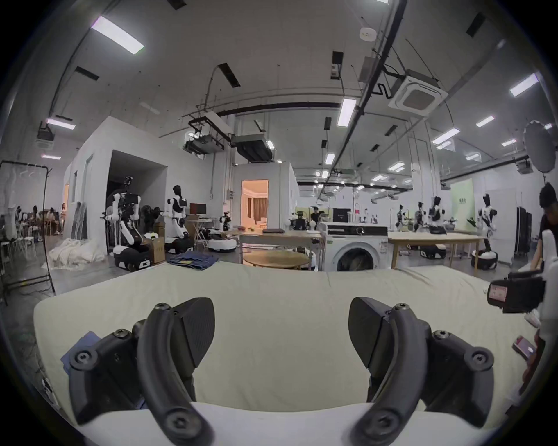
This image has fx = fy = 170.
The range from the camera to the point at (x=257, y=170) is 21.2 feet.
The estimated depth of the point at (x=239, y=123) from the camera is 19.6 feet.
Seen from the camera, the point at (x=147, y=265) lies at a depth of 6.8 feet.
